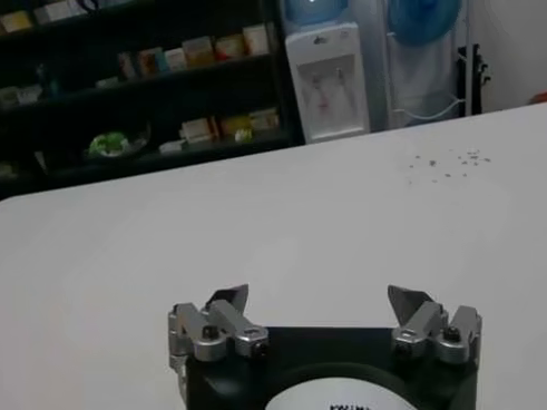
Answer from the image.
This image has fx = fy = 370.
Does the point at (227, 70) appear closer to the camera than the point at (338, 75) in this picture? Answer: no
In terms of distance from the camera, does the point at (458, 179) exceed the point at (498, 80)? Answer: no
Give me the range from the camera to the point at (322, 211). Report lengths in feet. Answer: ~1.5 feet
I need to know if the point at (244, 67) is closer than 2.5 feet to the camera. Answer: no
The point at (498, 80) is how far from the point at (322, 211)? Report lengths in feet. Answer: ~5.9 feet
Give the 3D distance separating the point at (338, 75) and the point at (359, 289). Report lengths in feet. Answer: ~4.4 feet
